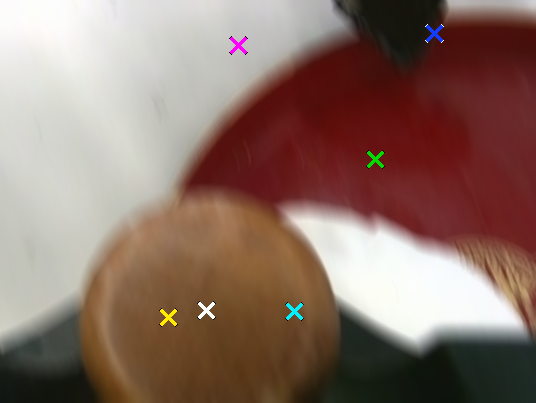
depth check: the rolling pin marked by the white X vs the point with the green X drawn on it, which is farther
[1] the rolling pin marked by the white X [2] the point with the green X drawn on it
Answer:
[2]
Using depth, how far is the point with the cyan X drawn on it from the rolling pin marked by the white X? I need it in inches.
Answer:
0.5 inches
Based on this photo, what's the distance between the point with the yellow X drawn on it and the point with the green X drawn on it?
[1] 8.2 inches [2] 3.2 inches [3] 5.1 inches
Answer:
[1]
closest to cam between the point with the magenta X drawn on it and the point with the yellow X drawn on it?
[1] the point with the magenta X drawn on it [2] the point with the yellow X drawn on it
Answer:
[2]
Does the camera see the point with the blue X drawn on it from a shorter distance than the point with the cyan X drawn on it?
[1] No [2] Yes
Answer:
[1]
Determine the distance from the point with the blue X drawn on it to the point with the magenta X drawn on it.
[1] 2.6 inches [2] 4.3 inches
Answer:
[2]
